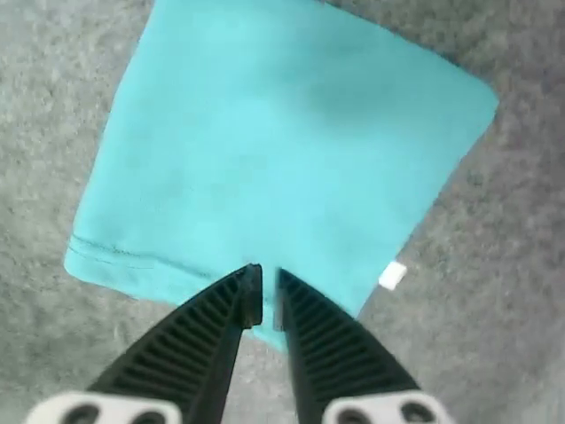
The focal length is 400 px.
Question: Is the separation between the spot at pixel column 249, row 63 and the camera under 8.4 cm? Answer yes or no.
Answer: No.

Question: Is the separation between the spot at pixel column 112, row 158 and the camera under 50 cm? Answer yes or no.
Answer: Yes.

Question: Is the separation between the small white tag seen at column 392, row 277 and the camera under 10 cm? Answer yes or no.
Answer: No.

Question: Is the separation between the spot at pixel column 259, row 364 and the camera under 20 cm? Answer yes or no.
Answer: No.

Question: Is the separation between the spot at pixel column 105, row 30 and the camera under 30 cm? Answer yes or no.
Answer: Yes.

